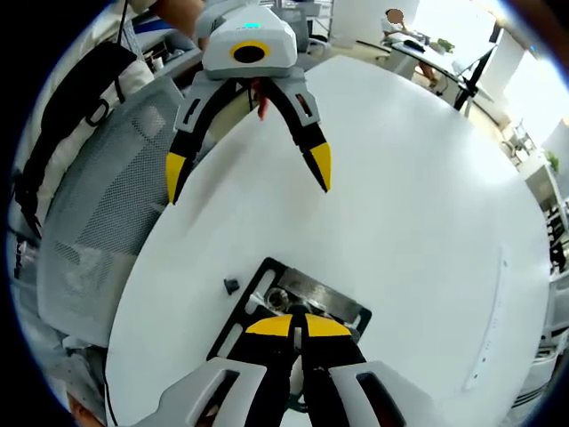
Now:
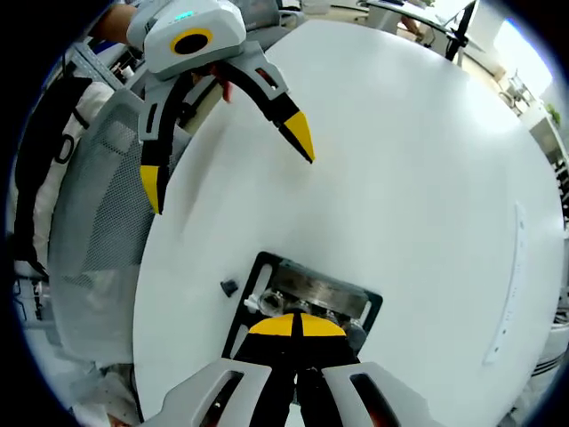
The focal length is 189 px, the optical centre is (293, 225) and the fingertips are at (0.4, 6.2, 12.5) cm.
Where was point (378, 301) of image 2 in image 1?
[367, 315]
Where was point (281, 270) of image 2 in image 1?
[287, 273]
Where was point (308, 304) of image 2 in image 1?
[310, 305]
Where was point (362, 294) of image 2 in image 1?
[357, 302]
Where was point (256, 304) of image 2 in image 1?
[261, 300]
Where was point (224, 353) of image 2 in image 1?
[210, 354]
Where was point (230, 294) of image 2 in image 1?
[231, 292]
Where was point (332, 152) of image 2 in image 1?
[343, 181]
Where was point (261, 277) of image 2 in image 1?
[264, 280]
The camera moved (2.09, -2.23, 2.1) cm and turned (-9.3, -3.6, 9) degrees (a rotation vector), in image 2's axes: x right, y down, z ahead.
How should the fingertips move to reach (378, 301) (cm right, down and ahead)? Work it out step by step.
In image 1: (367, 315)
Lens distortion: large, but it mostly cancels out here
With the camera's turn undone = (367, 315) rotated by (9.3, 3.6, -9) degrees = (387, 269)
Parallax in y = 269 - 301 = -32 px
Pixels from centre = 269 - 225 = 44 px
Depth = (focal length * move down - pixels from centre * move ahead) / parallax = (189 * (-2.23) - 44 * 2.1) / (-32) = (-421.47 - 92.4) / (-32) = -513.87 / (-32) = 16.1 cm
Right of the camera ~ 8.3 cm
Down from the camera ~ 7.4 cm
From the fingertips = (right, down, depth) - fingertips = (8.3, 7.4, 16.1) - (0.4, 6.2, 12.5) = (7.9, 1.2, 3.6) cm
Between the fingers? no
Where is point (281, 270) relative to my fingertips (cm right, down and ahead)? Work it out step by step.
In image 1: (287, 273)
Lens distortion: small
With the camera's turn undone = (287, 273) rotated by (9.3, 3.6, -9) degrees = (304, 241)
Parallax in y = 241 - 270 = -29 px
Pixels from centre = 241 - 225 = 16 px
Depth = (focal length * move down - pixels from centre * move ahead) / parallax = (189 * (-2.23) - 16 * 2.1) / (-29) = (-421.47 - 33.6) / (-29) = -455.07 / (-29) = 15.7 cm
Right of the camera ~ -1.0 cm
Down from the camera ~ 3.9 cm
From the fingertips = (right, down, depth) - fingertips = (-1.0, 3.9, 15.7) - (0.4, 6.2, 12.5) = (-1.4, -2.3, 3.2) cm
Between the fingers? no
